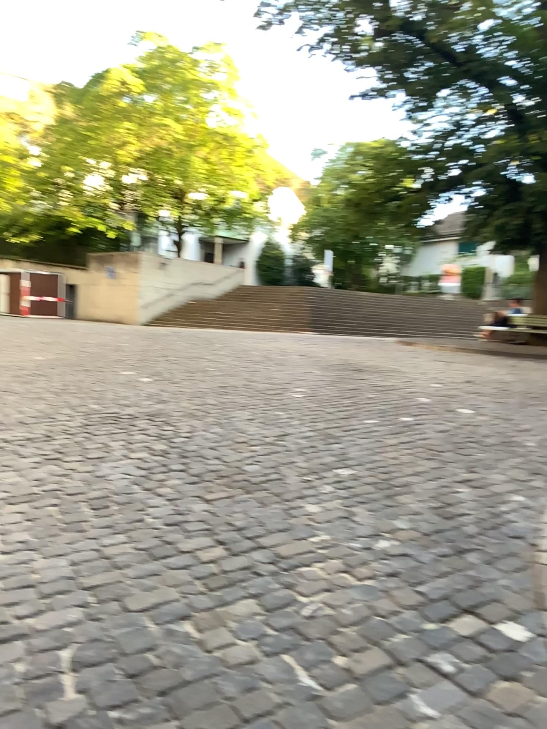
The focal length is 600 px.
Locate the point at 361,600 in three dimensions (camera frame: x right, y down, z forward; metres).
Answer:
(0.40, 1.09, 2.69)

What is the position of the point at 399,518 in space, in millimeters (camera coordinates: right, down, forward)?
(758, 971, 3627)

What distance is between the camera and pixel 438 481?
4.28 metres

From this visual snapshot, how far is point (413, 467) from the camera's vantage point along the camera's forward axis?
4.57 metres

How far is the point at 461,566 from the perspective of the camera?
3.07 m

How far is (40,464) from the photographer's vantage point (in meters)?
4.20

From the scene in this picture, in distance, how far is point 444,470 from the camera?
4.53 m

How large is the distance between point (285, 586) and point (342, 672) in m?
0.61

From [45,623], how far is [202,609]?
61 cm

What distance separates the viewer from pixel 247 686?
2074 millimetres

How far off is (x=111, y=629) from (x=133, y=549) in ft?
2.27

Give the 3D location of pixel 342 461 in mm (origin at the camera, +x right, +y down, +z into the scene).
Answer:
(535, 807, 4656)

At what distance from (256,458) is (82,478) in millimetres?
1301

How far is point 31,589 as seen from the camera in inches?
102

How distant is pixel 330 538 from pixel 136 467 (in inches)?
63.7

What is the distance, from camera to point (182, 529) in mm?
3299

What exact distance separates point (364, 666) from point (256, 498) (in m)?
1.67

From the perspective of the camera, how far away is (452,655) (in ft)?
7.68
